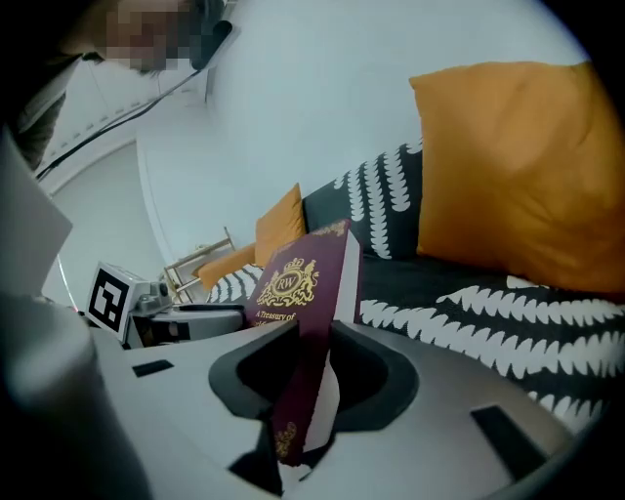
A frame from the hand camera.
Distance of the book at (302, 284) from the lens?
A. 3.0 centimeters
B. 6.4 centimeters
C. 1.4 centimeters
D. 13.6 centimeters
D. 13.6 centimeters
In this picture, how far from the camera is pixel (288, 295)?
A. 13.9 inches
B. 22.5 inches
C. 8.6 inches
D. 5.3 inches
D. 5.3 inches
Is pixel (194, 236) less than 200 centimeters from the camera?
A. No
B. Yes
B. Yes
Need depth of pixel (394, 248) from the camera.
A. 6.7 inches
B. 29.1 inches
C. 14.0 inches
C. 14.0 inches
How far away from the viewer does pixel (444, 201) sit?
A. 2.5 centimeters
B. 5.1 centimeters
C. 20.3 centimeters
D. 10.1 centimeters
C. 20.3 centimeters
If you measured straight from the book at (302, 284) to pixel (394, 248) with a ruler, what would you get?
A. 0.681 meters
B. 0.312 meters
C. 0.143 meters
B. 0.312 meters
